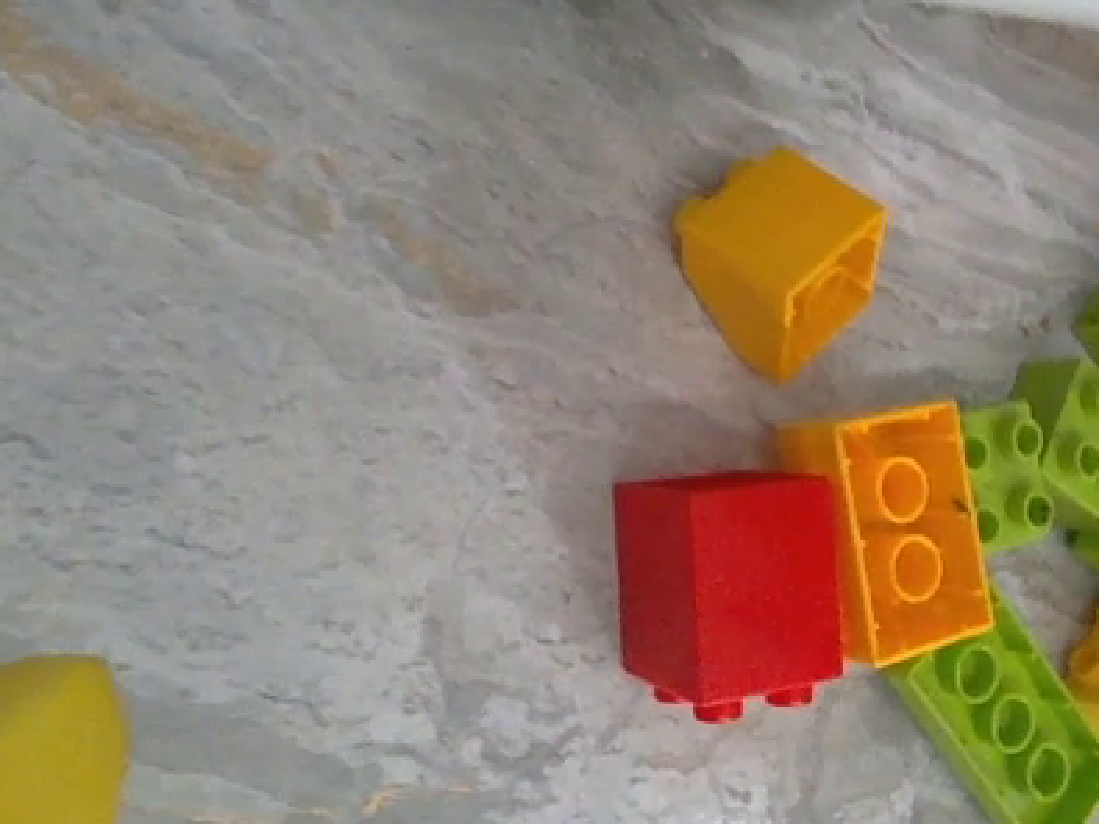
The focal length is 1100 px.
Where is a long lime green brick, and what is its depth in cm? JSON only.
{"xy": [997, 708], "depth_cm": 24.6}
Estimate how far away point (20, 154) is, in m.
0.183
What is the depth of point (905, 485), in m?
0.223
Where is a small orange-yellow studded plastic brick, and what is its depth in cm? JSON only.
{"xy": [780, 251], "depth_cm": 21.8}
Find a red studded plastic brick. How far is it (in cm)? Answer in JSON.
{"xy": [724, 555], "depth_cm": 19.8}
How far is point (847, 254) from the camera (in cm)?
23.0
